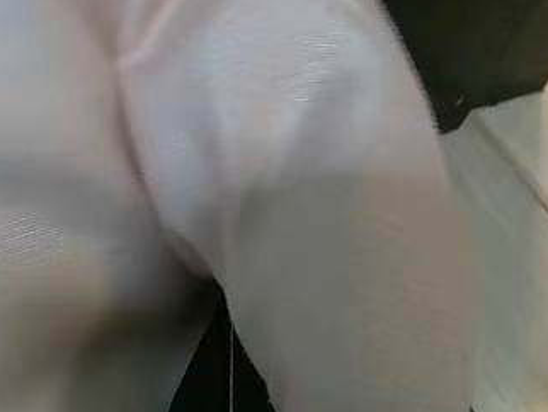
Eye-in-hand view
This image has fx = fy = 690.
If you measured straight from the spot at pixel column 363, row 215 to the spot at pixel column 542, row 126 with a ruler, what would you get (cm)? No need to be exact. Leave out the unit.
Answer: 93
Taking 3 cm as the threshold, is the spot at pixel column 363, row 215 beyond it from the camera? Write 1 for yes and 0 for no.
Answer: 1
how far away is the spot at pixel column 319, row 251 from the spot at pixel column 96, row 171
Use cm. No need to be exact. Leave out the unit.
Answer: 4
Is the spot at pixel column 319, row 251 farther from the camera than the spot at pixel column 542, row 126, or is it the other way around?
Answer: spot at pixel column 542, row 126
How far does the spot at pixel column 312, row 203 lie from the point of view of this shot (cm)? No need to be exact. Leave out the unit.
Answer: 7
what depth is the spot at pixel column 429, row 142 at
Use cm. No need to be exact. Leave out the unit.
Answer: 8
